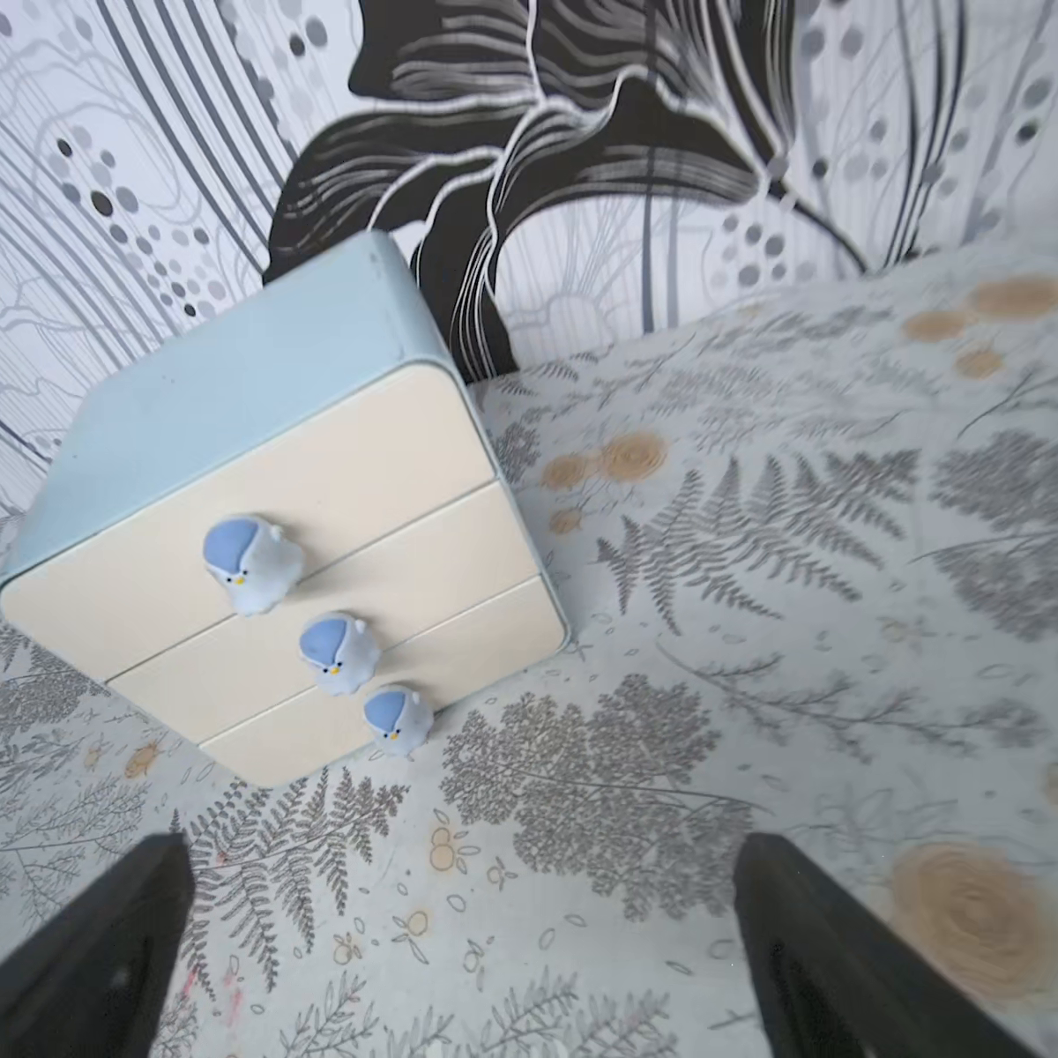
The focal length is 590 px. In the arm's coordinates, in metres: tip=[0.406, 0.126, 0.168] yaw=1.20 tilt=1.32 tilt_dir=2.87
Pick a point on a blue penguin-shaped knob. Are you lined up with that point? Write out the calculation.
Blue penguin-shaped knob: pixel (256, 560)
Going straight down, the gripper lands at: (642, 1051)
Gap right in the image ≈ -0.070 m
Gap up in the image ≈ 0.093 m
Image right, in the arm's axes = (cos(yaw), sin(yaw)) = (cos(1.20), sin(1.20)) = (0.362, 0.932)
Image up, in the arm's axes = (-sin(yaw), cos(yaw)) = (-0.932, 0.362)
Move = gap right × image right + gap up × image up = -0.070 × (0.362, 0.932) + 0.093 × (-0.932, 0.362) = (-0.112, -0.032) m
New position = tip + move = (0.406, 0.126) + (-0.112, -0.032) = (0.294, 0.094) m
Length of the move = √((-0.112)² + (-0.032)²) = 0.116 m
Lined up (within 0.02 m)? 0.116 ≥ 0.02, so no
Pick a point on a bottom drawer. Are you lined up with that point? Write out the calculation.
Bottom drawer: pixel (509, 629)
Going straight down, the gripper lands at: (642, 1051)
Gap right in the image ≈ -0.022 m
Gap up in the image ≈ 0.131 m
Image right, in the arm's axes = (cos(yaw), sin(yaw)) = (cos(1.20), sin(1.20)) = (0.362, 0.932)
Image up, in the arm's axes = (-sin(yaw), cos(yaw)) = (-0.932, 0.362)
Move = gap right × image right + gap up × image up = -0.022 × (0.362, 0.932) + 0.131 × (-0.932, 0.362) = (-0.130, 0.027) m
New position = tip + move = (0.406, 0.126) + (-0.130, 0.027) = (0.276, 0.153) m
Length of the move = √((-0.130)² + 0.027²) = 0.133 m
Lined up (within 0.02 m)? 0.133 ≥ 0.02, so no
